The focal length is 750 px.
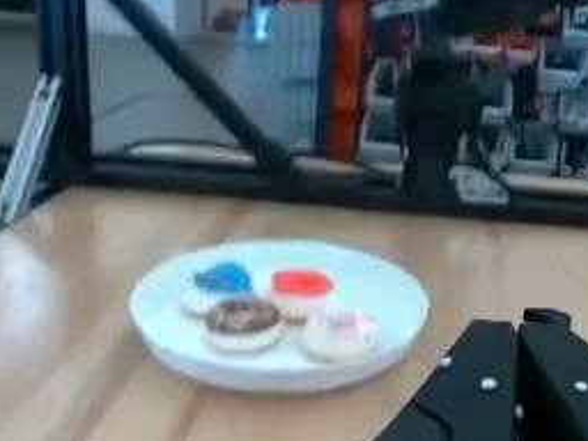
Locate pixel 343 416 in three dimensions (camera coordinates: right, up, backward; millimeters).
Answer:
(28, -109, -414)

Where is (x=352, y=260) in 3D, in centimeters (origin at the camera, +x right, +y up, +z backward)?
(4.6, -3.1, -56.8)

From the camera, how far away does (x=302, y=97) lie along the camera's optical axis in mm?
2801

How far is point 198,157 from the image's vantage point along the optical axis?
842mm

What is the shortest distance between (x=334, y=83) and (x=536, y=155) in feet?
2.643

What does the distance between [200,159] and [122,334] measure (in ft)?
1.158

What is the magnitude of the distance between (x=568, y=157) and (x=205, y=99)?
1.752 metres

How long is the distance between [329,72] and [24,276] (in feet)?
7.178

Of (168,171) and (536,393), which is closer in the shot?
(536,393)

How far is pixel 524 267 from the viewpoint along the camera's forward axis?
2.044 feet

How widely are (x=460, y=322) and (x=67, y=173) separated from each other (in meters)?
0.450

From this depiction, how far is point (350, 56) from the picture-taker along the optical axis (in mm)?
2652

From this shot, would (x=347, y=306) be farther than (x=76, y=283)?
No

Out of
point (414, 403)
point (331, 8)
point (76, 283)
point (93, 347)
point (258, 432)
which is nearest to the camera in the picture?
point (414, 403)

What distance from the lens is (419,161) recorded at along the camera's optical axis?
0.745 metres

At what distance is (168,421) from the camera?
16.25 inches

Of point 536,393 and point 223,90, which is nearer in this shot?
point 536,393

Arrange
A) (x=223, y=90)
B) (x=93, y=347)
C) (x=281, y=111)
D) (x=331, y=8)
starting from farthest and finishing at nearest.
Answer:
(x=281, y=111) → (x=331, y=8) → (x=223, y=90) → (x=93, y=347)

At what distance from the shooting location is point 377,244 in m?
0.668

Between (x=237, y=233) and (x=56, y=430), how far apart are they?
0.300 m

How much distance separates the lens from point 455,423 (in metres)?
0.069

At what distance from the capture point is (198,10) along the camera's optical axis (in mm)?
4864

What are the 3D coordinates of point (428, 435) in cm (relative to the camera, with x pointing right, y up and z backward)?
(1.2, -2.0, -6.6)
